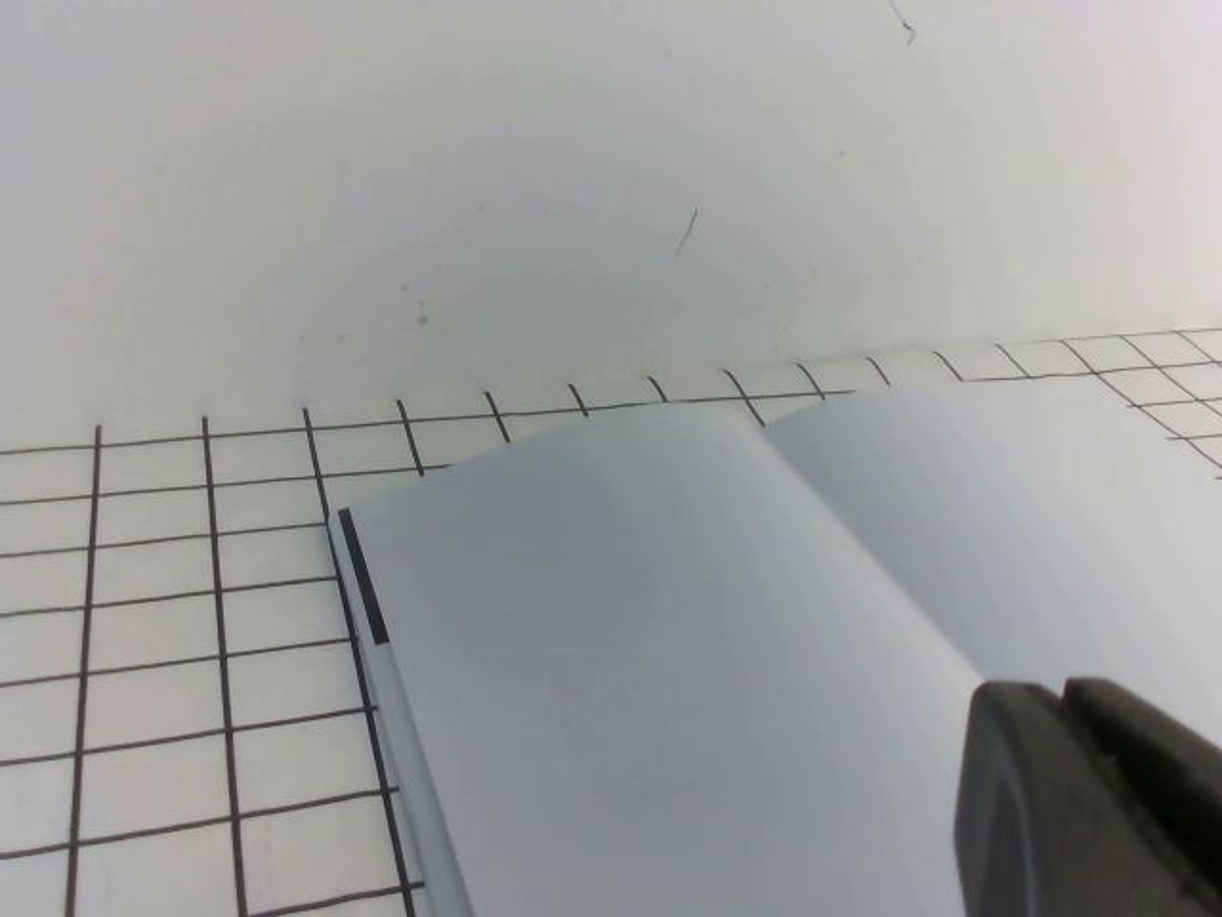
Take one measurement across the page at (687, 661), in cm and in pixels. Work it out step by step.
Physical size ≈ 21.5 cm
Edges: (396, 661), (963, 661)
Size in the image = 963 - 396 = 567 px
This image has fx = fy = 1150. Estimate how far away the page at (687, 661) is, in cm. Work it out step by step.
Distance from the camera = focal length · physical size / size in the image = 1150 · 21.5 / 567 = 43.6 cm
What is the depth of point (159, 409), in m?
0.553
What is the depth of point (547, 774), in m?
0.385
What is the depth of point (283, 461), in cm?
54.1
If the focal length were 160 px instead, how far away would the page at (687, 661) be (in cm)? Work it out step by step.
Distance from the camera = focal length · physical size / size in the image = 160 · 21.5 / 567 = 6.1 cm
